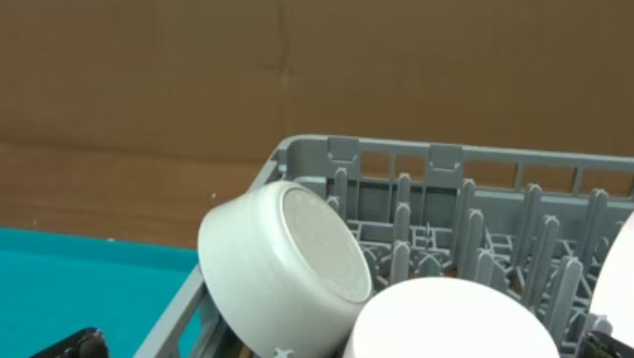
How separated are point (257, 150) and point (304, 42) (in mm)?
157

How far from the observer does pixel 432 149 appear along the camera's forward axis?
0.439 metres

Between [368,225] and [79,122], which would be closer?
[368,225]

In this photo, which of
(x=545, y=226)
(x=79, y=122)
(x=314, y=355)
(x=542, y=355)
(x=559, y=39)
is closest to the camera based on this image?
(x=542, y=355)

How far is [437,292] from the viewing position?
25.6cm

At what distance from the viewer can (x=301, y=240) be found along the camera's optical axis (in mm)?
247

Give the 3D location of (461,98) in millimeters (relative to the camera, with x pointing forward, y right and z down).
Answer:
(569, 172, -96)

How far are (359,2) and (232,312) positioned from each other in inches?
16.42

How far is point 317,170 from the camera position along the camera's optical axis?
45.9 centimetres

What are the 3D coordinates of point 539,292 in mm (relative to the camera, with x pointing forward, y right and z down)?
(366, 172, 88)

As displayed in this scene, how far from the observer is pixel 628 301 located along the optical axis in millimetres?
257

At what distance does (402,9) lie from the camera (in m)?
0.541

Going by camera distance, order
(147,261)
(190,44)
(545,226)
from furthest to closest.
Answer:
(190,44) → (147,261) → (545,226)

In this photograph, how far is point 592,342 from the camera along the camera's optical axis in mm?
87

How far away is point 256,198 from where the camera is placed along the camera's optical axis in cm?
25.3

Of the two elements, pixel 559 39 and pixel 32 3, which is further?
pixel 32 3

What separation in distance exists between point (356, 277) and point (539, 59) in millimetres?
397

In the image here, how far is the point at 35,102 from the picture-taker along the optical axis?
2.247 ft

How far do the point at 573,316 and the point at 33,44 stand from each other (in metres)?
0.691

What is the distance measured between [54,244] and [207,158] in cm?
25.1

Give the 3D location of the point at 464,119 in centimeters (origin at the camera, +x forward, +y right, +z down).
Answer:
(57.9, 17.9, -7.2)

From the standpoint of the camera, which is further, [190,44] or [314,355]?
[190,44]

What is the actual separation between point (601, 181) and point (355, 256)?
11.15 inches
